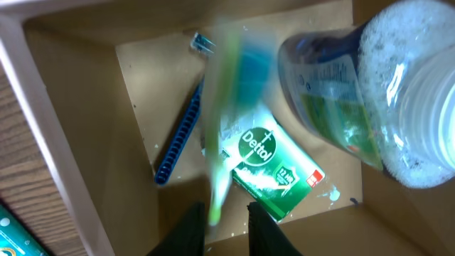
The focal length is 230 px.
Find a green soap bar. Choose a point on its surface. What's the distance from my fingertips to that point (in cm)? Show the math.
Where the fingertips would meet: at (226, 210), depth ≈ 9.5 cm
Green soap bar: at (277, 171), depth ≈ 17.0 cm
Ahead = object depth - fingertip depth = 17.0 - 9.5 = 7.5 cm
Right of the fingertips ≈ 3.7 cm
Down from the fingertips ≈ -0.2 cm
Distance = √(ahead² + right² + down²) = √(7.5² + 3.7² + (-0.2)²) = 8.4 cm
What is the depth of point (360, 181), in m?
0.22
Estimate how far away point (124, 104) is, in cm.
15.9
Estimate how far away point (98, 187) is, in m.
0.10
